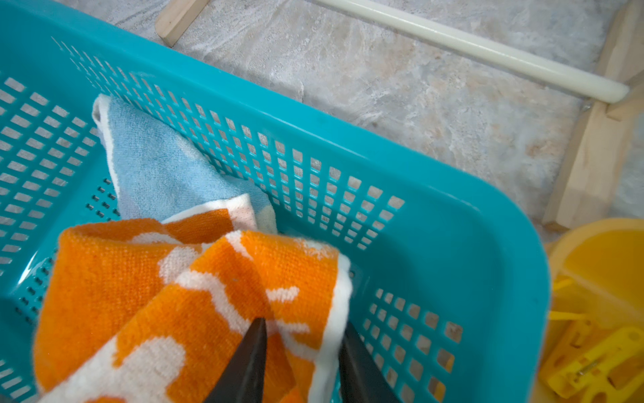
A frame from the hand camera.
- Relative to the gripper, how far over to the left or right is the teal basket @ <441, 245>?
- right: 2.5 inches
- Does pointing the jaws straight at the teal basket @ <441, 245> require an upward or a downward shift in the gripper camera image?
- up
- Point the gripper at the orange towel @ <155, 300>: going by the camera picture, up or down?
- up
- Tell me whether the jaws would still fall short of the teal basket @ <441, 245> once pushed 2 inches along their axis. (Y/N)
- N
